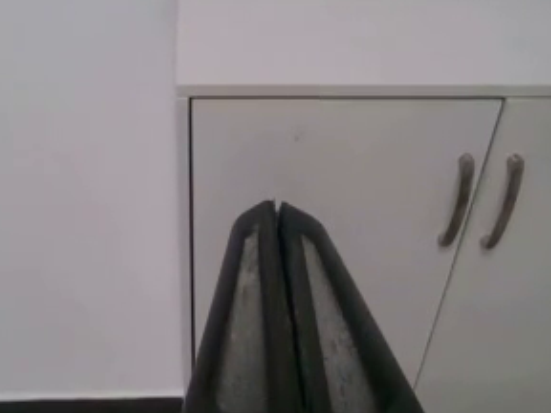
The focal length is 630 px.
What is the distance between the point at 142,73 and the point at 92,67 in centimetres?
5.2

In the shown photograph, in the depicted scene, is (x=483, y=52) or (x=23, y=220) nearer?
(x=483, y=52)

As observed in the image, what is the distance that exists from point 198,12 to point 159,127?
7.24 inches

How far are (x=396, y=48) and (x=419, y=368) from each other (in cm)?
30.8

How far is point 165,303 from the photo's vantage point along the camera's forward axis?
2.800ft

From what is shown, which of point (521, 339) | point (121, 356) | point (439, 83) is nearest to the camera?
point (439, 83)

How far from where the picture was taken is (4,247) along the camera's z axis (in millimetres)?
767

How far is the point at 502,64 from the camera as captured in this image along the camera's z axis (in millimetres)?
481

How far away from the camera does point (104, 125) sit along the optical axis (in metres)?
0.697

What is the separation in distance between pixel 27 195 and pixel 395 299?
44.7cm

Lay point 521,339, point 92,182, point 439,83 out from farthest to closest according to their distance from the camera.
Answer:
point 92,182
point 521,339
point 439,83

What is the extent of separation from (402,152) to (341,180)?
0.159ft

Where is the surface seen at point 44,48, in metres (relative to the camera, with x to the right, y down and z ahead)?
(-0.240, -0.163, 0.645)

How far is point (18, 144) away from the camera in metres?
0.696

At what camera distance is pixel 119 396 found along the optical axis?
3.094 feet

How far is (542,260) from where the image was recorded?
21.82 inches

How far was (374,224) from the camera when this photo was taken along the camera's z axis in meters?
0.506

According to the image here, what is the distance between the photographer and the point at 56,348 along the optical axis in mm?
875

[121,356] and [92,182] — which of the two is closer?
[92,182]

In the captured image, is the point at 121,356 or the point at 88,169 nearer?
the point at 88,169

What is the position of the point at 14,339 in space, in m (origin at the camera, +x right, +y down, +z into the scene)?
(-0.372, 0.189, 0.855)

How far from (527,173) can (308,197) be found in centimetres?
17.0

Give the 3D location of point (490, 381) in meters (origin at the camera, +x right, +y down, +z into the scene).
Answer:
(0.216, 0.178, 0.641)
